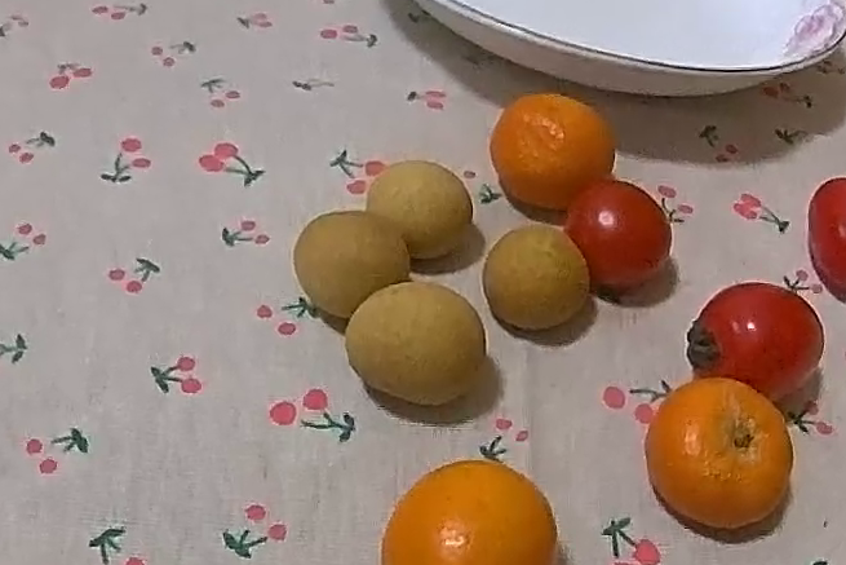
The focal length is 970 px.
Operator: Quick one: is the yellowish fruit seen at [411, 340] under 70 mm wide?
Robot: yes
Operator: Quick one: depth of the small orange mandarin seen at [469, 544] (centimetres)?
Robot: approx. 17.1 cm
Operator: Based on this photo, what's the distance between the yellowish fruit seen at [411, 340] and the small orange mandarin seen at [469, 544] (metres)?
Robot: approx. 0.053 m
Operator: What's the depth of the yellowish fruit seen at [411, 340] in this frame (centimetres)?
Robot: approx. 20.7 cm
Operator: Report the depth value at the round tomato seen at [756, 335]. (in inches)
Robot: approx. 8.2 in
